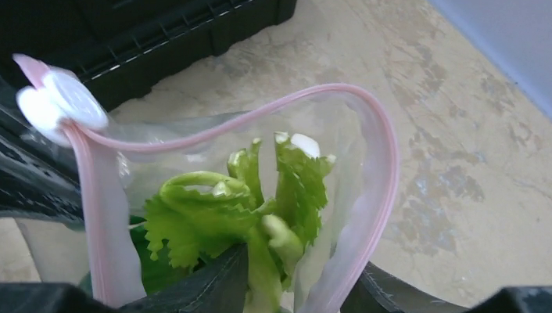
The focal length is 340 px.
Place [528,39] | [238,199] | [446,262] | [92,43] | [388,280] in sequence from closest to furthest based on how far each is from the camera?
[388,280], [238,199], [92,43], [446,262], [528,39]

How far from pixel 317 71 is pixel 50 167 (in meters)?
0.430

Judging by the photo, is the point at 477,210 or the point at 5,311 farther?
the point at 477,210

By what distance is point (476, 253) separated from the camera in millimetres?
413

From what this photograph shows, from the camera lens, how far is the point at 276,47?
0.497m

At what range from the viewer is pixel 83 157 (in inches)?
3.22

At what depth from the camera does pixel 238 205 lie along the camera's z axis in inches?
5.02

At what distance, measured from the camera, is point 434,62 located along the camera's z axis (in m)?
0.510

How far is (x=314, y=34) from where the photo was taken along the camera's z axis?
511 millimetres

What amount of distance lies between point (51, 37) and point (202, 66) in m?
0.197

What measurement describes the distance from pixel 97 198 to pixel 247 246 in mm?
60

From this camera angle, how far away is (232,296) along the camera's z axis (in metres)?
0.102

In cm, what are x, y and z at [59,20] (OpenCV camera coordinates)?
(-18.3, -11.5, 29.8)

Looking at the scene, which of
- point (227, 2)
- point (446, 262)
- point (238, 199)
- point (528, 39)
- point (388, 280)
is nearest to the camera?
point (388, 280)

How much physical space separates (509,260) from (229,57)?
0.460 meters

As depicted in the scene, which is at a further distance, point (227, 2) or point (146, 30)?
point (227, 2)

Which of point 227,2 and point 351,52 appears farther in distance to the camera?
point 351,52

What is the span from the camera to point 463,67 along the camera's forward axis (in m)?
0.512

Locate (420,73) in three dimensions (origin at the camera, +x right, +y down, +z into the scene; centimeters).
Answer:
(21.7, -12.5, 50.2)

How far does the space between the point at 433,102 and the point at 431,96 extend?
0.010 m

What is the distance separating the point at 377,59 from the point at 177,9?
0.292 m

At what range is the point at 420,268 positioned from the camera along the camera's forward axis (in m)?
0.403

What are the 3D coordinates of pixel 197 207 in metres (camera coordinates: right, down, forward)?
(-0.028, 0.019, 0.125)
